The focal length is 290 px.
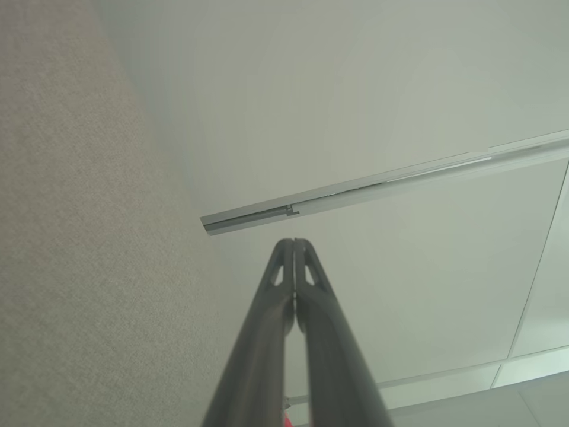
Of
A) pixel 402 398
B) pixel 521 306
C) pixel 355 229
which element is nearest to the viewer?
pixel 355 229

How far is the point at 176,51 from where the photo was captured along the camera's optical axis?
1.895 ft

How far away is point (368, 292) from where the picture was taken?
964 millimetres

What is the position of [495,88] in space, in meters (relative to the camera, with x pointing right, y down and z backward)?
(0.498, -0.296, -0.653)

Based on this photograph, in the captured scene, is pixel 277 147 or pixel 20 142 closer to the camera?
pixel 20 142

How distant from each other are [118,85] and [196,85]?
32.7 centimetres

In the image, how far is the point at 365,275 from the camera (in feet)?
3.036

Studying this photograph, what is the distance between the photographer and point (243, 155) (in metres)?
0.699

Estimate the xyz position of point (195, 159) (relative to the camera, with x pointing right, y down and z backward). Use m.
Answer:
(-0.205, -0.127, -0.693)

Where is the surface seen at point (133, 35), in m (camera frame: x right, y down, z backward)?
(-0.282, -0.334, -0.558)

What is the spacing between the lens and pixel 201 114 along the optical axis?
25.31 inches

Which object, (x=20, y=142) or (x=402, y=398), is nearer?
(x=20, y=142)

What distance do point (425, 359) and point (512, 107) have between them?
1.020 metres

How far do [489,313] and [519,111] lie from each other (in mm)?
782

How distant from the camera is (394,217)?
0.826 m

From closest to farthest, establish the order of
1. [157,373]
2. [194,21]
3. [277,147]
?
[157,373]
[194,21]
[277,147]

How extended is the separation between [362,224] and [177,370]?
65.9cm

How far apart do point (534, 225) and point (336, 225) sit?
0.653 m

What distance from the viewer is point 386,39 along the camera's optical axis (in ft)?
1.937

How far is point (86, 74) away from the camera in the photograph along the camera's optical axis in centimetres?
26.0

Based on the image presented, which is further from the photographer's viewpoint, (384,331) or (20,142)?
(384,331)

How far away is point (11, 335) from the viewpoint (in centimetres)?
14.4

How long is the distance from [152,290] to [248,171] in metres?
0.486
